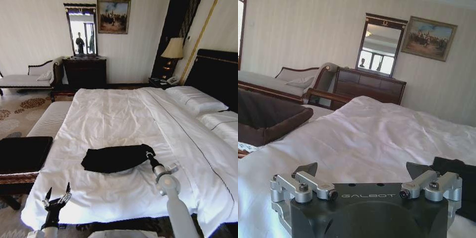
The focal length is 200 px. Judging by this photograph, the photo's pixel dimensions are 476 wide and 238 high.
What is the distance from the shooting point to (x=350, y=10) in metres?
3.466

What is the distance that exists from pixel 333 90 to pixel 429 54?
5.810 feet

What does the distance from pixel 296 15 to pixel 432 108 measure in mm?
3025

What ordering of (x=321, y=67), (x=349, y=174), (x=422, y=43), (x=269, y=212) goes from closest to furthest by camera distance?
(x=269, y=212) < (x=349, y=174) < (x=321, y=67) < (x=422, y=43)

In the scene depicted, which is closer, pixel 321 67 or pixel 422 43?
pixel 321 67

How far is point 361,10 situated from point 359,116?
3159 mm

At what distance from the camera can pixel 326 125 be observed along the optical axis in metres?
0.576

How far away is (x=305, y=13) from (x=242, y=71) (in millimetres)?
1557

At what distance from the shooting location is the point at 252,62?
3.840 m

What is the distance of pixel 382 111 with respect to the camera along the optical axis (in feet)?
4.135

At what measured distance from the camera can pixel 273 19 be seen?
11.969ft

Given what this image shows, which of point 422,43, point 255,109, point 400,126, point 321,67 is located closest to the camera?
point 255,109

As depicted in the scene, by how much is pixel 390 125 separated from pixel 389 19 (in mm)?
3048

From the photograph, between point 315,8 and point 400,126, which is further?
point 315,8

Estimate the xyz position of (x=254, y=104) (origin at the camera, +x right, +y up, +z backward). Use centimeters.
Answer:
(-35.7, 5.0, -66.7)

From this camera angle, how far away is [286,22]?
11.917 ft

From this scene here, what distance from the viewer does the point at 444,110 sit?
3562mm

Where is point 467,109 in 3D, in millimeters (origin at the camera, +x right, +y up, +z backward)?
(1963, 169, -3505)

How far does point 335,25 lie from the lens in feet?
11.616

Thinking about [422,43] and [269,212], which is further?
[422,43]

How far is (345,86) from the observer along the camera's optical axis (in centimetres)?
323.6

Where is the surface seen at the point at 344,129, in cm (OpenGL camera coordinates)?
(-3.9, -3.3, -62.8)

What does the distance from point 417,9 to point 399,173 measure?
3602 millimetres
